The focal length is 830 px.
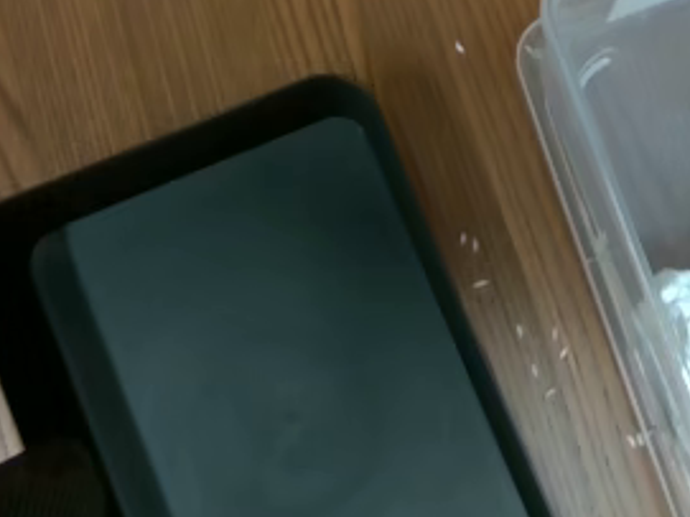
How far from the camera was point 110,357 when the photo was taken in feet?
1.351

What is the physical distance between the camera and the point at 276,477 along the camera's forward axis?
1.311ft

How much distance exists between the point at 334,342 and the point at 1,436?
0.155m

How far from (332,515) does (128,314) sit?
0.132m

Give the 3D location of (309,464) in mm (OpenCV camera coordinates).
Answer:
(-14, 94, 398)

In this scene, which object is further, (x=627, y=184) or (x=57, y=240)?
(x=57, y=240)

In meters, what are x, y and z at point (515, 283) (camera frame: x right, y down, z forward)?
(0.082, 0.012, 0.392)

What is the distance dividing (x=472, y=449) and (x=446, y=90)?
17.2 cm

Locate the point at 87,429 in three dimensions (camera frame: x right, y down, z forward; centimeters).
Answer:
(-11.3, 7.6, 41.0)

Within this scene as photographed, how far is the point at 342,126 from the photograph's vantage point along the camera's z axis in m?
0.403

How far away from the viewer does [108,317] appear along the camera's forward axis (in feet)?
1.354

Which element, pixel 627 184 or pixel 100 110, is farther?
pixel 100 110

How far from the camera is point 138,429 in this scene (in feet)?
1.341

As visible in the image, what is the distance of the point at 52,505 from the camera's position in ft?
0.310

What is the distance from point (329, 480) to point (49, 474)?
314 mm

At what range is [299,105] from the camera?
15.81 inches

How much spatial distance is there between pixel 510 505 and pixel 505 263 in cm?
11.2

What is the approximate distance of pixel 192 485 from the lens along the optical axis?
40.4 cm

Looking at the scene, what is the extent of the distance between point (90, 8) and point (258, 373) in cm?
19.5

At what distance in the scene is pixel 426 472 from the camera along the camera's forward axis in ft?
1.284
